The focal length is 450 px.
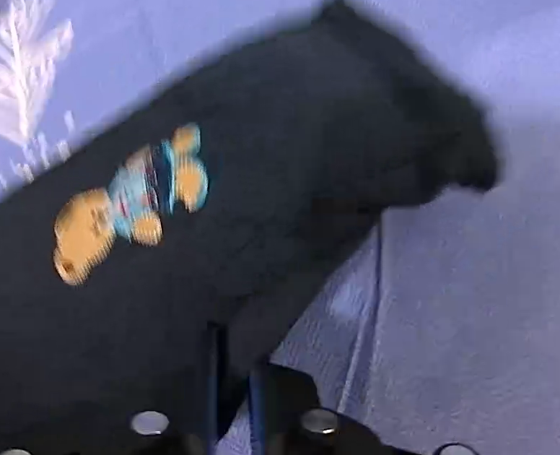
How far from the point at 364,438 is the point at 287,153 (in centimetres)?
9.9

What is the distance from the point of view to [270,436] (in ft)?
0.259

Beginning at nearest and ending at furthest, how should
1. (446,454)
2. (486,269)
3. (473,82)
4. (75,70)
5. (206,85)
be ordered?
(446,454)
(486,269)
(473,82)
(206,85)
(75,70)

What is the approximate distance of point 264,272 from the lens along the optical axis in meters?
0.147

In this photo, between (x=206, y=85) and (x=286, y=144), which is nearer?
(x=286, y=144)

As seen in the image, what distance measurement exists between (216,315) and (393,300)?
0.059 m

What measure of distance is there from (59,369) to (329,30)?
17.3 cm

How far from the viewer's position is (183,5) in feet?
0.734

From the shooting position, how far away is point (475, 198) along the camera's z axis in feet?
0.463

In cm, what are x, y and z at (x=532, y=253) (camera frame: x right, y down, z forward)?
(8.3, 0.8, 12.8)

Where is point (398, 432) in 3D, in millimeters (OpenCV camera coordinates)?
(37, 62, 122)

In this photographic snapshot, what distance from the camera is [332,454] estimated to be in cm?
7.3

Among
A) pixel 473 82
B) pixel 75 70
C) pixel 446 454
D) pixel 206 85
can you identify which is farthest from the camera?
pixel 75 70

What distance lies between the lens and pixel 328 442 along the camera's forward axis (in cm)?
7.5

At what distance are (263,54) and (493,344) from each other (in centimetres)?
13.7

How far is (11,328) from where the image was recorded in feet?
0.550

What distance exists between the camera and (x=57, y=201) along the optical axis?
186 mm

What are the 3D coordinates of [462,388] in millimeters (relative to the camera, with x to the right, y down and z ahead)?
(56, 48, 121)

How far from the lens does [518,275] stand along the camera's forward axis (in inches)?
5.02

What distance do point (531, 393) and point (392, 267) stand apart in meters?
0.062

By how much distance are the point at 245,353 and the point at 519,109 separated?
132 millimetres

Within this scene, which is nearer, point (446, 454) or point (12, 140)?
point (446, 454)

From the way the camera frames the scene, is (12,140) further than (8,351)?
Yes
